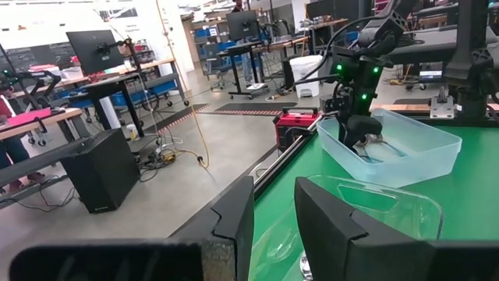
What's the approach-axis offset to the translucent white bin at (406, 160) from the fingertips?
about 12.2 inches
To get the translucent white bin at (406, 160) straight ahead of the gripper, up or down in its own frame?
down
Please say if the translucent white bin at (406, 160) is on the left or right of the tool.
right
